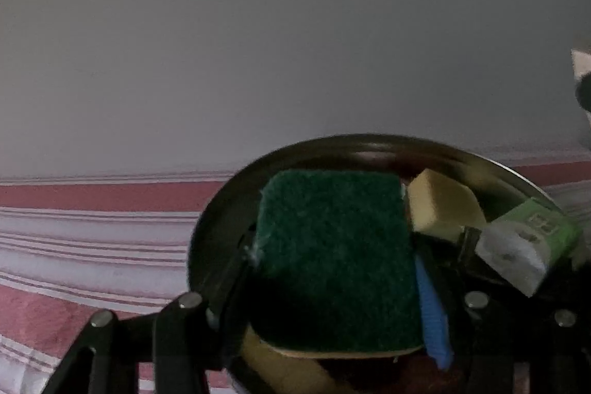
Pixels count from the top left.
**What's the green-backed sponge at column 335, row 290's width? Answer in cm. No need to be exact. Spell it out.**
five centimetres

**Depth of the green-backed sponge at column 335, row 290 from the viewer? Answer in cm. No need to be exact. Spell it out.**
nine centimetres

